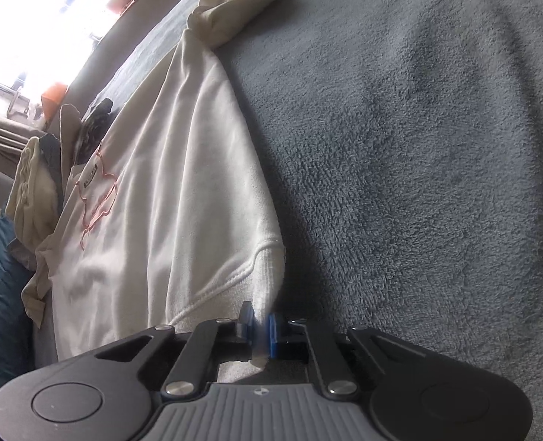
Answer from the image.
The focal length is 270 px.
Q1. Let me know the depth of pixel (404, 89). I need it in inches.
A1. Estimated at 5.8 inches.

Q2. Estimate the camera's range to the beige garment at (234, 8). I need it in inches.
A2. It's roughly 11.1 inches from the lens.

Q3. checking depth order, the sweatshirt at (160, 217) or pixel (55, 355) nearer the camera?
A3. The sweatshirt at (160, 217) is in front.

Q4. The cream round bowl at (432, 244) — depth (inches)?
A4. I don't see the cream round bowl anywhere in the frame.

Q5. depth of pixel (205, 340)
I need it in inches.
A5. About 3.1 inches.

Q6. Distance of the blanket at (413, 172) from camera < 3 inches?
A6. no

